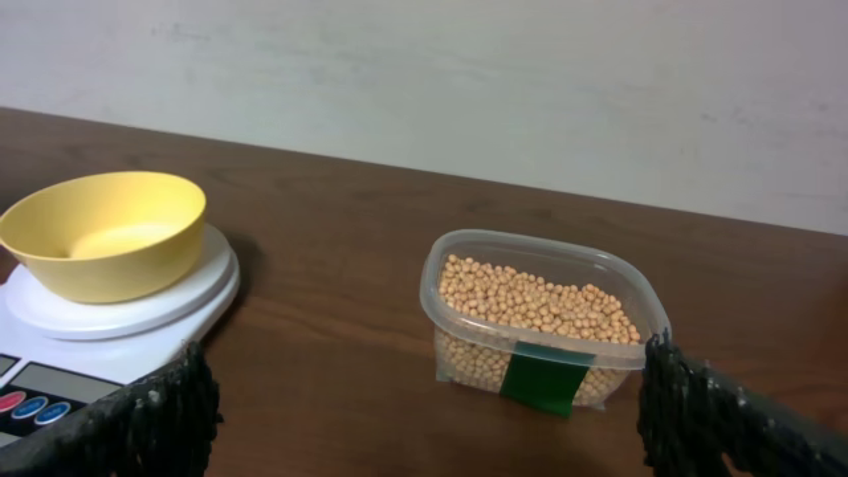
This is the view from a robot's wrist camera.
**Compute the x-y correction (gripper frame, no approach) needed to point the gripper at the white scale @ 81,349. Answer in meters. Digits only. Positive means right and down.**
[-0.207, 0.099]

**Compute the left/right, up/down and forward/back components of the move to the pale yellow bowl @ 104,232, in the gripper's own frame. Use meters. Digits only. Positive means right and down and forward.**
[-0.236, 0.058, 0.215]

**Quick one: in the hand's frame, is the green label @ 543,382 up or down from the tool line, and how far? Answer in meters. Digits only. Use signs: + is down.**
0.121

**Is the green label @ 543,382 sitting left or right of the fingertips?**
right

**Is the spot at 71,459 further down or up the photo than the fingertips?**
Down

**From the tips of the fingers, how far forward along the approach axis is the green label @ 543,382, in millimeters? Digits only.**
133

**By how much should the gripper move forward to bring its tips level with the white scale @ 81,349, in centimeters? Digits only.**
13.4

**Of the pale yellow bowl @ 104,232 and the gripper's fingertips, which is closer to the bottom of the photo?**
The gripper's fingertips

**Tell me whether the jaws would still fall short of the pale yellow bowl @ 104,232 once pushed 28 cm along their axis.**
No

